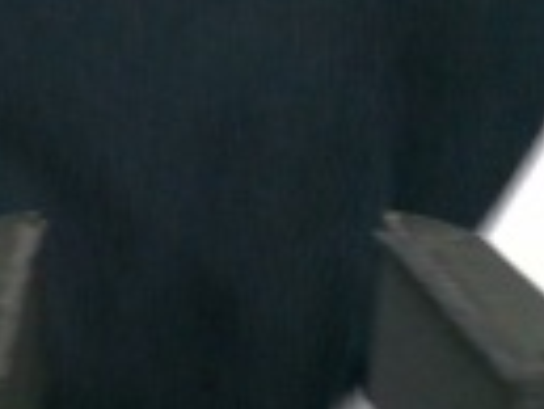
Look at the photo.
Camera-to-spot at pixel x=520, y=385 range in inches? 2.9
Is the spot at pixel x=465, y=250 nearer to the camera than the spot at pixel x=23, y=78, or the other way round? spot at pixel x=465, y=250
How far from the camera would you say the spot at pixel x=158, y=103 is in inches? 6.6
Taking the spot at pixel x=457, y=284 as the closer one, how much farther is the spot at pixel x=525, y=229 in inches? 2.9
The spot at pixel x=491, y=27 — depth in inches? 7.1
